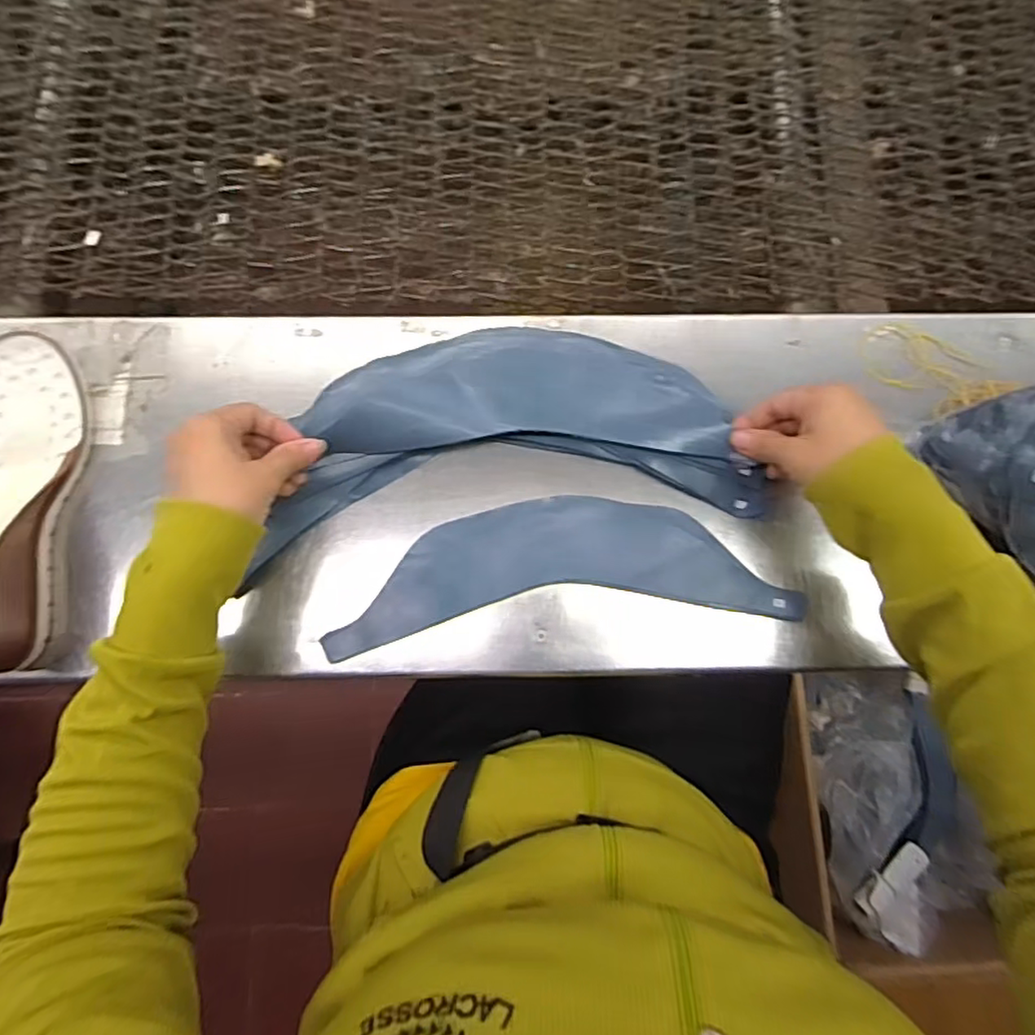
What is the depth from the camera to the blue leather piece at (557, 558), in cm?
43.3
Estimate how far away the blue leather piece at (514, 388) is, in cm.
43.3
